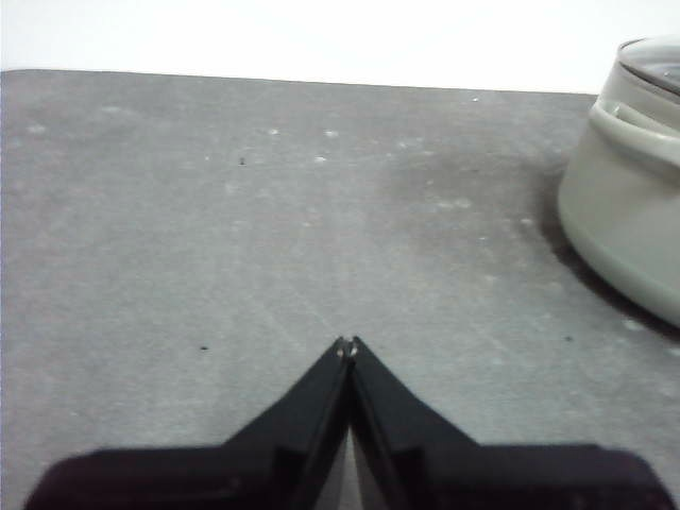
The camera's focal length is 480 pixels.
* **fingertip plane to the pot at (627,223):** 7 inches
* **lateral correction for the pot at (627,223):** 7 inches right
